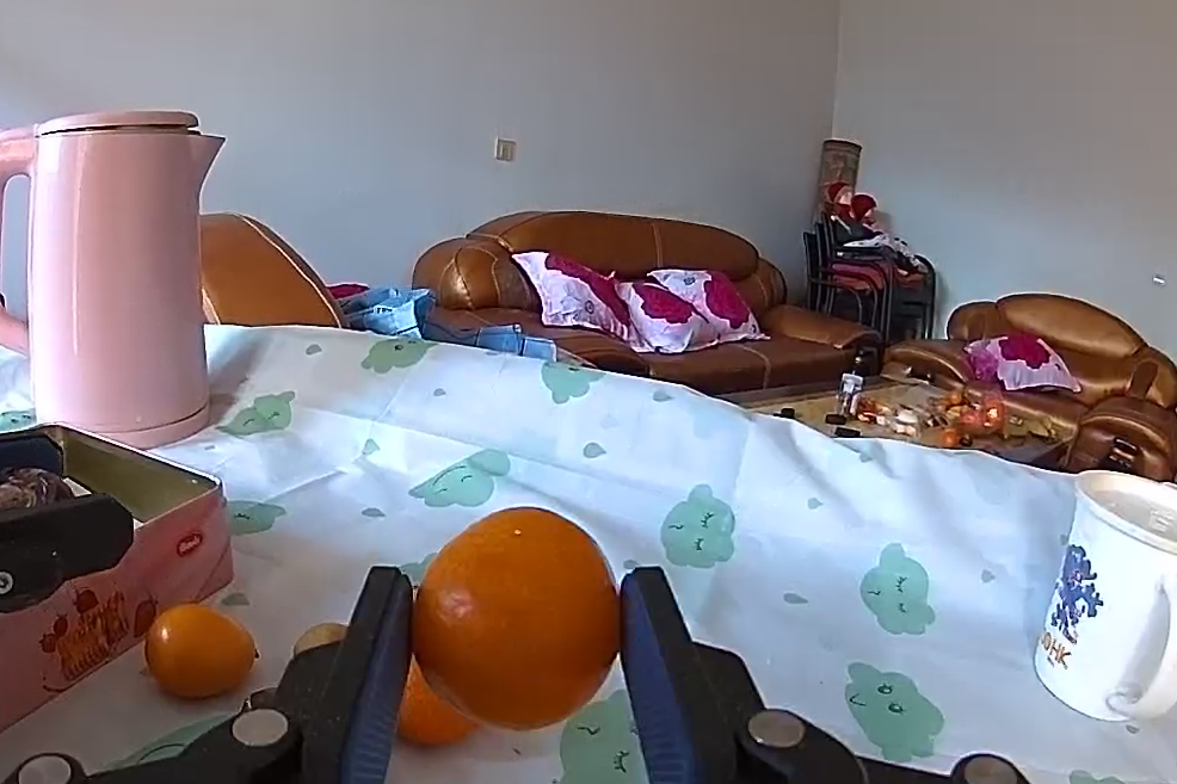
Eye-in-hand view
If the photo were read like a map with north at the top, which of the orange near 517,607 or the pink kettle would be further south?
[A] the pink kettle
[B] the orange
-> B
If the camera rolled a full turn around its lens axis, which side of the image would the pink kettle be on, left or right?
[A] right
[B] left
-> B
If a pointer moved straight across the picture from left to right, would it pass the pink kettle before the orange near 517,607?
[A] yes
[B] no
-> A
Sweeping upward from the bottom border of the picture, would the orange near 517,607 be reached after the pink kettle?
[A] yes
[B] no
-> B
